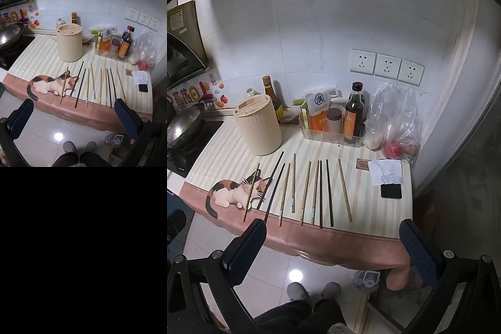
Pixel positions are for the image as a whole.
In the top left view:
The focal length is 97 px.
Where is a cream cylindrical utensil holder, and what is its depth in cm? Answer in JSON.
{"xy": [69, 43], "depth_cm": 49.6}
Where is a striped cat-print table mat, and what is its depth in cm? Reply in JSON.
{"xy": [41, 61], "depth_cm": 62.3}
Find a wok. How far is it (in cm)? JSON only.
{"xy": [7, 39], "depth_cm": 60.7}
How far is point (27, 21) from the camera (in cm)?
76.4
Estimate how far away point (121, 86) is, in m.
0.513
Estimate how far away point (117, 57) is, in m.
0.608
